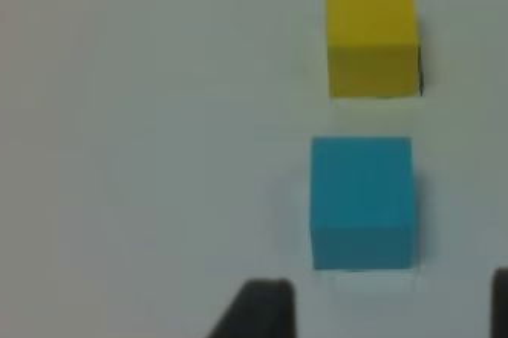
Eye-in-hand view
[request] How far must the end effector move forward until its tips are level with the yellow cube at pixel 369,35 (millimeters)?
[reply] 289
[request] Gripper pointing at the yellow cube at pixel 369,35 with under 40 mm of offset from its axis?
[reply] No.
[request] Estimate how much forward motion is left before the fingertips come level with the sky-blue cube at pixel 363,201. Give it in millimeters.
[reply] 219
